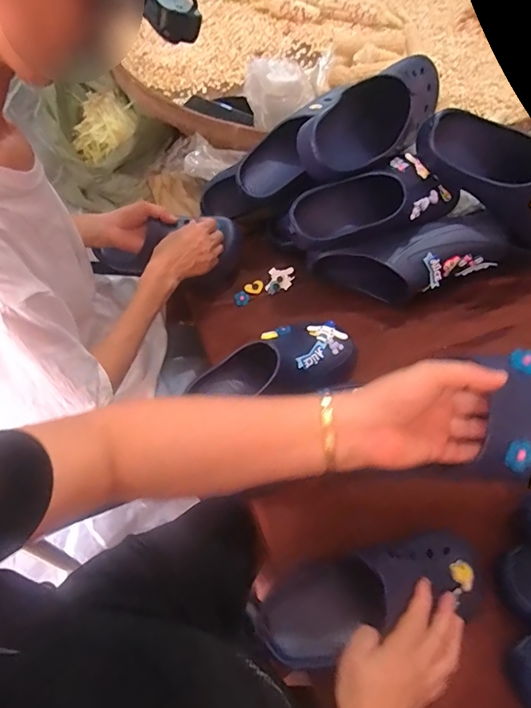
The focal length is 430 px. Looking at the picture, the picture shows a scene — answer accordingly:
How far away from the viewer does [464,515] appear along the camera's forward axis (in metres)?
0.513

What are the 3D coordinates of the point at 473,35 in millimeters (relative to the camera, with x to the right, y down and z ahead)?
(536, -823, 1123)

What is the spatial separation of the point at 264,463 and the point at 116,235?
493 mm

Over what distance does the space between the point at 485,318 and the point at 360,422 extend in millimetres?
517

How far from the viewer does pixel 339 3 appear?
114.3cm

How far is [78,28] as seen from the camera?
412 millimetres

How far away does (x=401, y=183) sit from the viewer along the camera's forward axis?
60.8 centimetres

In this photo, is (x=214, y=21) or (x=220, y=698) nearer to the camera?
(x=220, y=698)

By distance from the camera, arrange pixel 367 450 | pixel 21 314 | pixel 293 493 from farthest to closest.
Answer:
pixel 293 493
pixel 21 314
pixel 367 450

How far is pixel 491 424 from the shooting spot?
14.53 inches

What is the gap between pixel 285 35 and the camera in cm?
113.1

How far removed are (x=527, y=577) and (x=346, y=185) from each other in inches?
21.94

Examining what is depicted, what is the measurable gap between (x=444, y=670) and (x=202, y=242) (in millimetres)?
576

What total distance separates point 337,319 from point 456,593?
1.392 ft

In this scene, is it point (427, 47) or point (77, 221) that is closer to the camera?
point (77, 221)

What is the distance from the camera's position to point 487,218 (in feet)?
2.295

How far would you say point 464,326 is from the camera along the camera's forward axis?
720 mm

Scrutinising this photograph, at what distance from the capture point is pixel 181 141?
3.110ft

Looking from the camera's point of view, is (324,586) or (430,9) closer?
(324,586)

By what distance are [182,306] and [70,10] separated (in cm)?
50.7

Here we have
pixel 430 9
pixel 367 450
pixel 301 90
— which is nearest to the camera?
pixel 367 450

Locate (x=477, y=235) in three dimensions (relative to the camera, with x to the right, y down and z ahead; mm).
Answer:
(330, -184, 675)

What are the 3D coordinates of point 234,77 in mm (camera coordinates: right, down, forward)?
(-74, -666, 1047)
